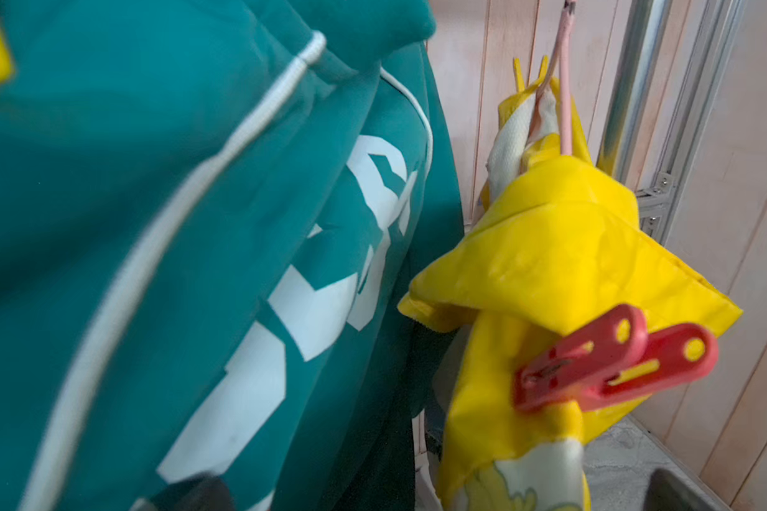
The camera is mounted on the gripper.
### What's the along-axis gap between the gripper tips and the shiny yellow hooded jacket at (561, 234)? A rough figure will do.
Around 5 centimetres.

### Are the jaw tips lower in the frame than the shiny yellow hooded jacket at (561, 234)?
Yes.

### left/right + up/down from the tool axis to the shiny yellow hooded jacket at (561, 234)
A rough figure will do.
4 centimetres to the right, 4 centimetres up.

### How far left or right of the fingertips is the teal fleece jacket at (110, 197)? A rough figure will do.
5 centimetres to the left.

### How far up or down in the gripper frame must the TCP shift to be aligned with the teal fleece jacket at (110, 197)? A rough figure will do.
6 centimetres up.

